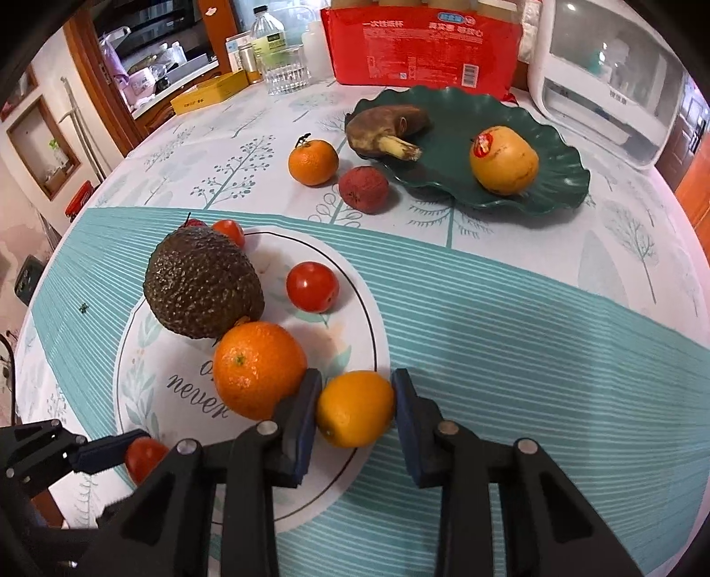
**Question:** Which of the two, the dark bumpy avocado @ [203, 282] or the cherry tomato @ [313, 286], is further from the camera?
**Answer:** The cherry tomato

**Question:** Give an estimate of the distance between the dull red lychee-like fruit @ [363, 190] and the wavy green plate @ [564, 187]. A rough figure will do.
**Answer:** 17 cm

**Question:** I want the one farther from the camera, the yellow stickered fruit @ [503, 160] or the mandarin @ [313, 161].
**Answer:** The mandarin

